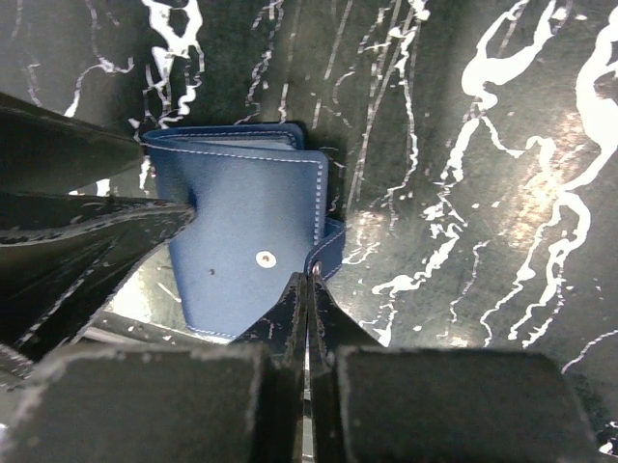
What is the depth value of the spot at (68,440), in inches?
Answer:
1 inch.
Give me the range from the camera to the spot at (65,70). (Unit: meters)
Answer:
0.17 meters.
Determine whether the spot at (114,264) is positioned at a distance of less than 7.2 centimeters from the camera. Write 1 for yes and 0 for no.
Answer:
0
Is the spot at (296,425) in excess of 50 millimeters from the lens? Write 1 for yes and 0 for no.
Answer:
1
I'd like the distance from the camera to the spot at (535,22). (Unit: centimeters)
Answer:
13 centimeters.
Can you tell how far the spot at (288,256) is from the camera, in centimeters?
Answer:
17 centimeters.
